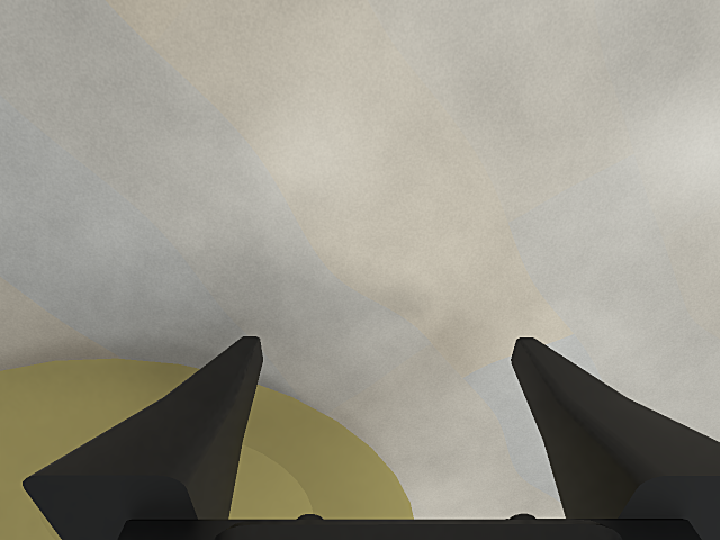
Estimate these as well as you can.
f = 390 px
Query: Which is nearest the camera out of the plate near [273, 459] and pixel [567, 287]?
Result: Pixel [567, 287] is in front.
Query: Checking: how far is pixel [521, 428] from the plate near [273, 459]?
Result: Just about 0.108 metres.
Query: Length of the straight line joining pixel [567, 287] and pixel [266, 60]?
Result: Close to 0.121 metres.
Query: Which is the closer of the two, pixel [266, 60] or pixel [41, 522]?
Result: That would be pixel [266, 60].
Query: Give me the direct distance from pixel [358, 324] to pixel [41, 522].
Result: About 0.179 metres.
